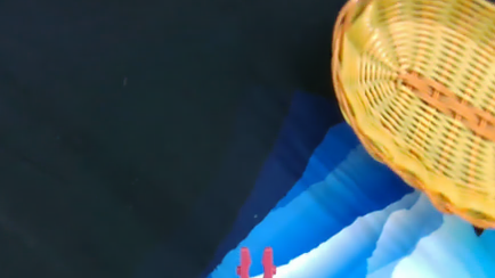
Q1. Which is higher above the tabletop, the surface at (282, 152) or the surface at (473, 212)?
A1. It's the surface at (473, 212).

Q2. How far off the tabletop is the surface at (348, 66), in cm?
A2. Its height is 2.6cm.

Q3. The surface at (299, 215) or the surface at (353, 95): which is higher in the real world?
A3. The surface at (353, 95) is higher.

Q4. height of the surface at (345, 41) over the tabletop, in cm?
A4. Its height is 3.0cm.

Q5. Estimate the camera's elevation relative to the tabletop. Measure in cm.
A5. It's 35.2cm up.

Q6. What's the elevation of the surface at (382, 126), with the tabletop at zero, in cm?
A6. It's 1.6cm up.

